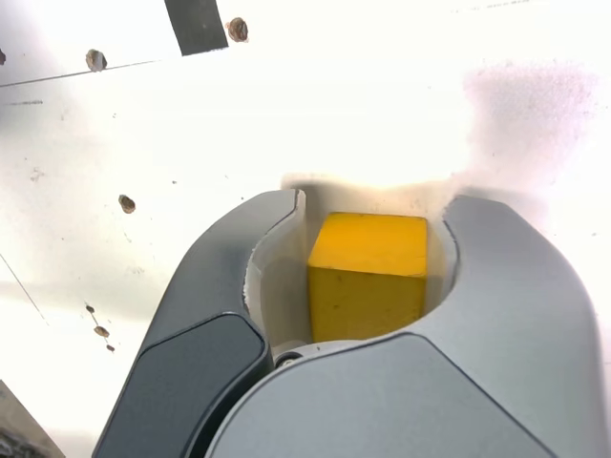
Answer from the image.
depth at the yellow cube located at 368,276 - 11.8 centimetres
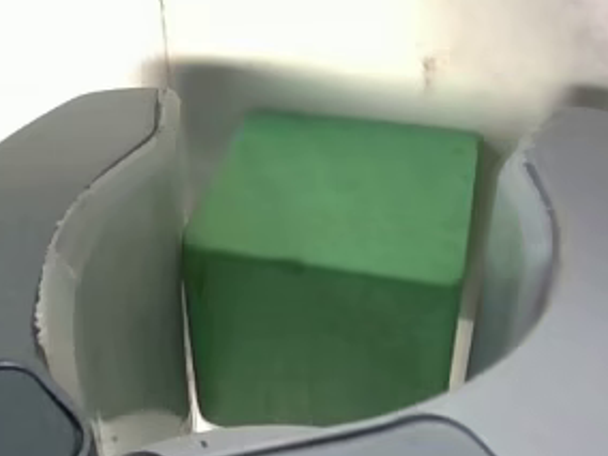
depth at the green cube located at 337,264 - 11.6 centimetres
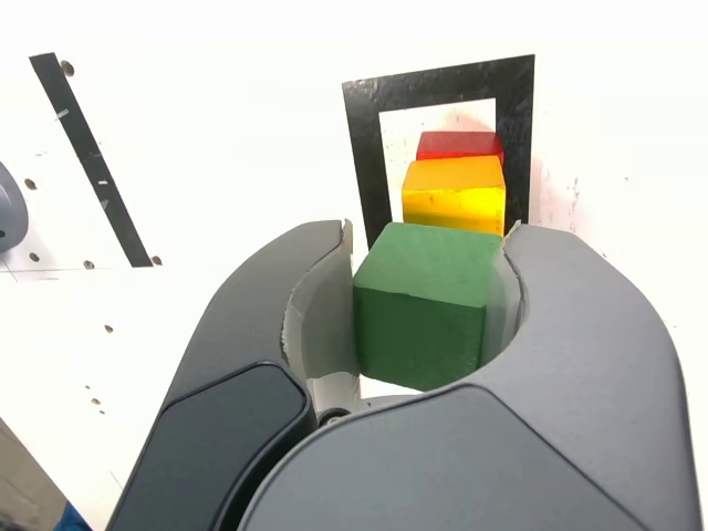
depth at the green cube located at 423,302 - 11.7 centimetres
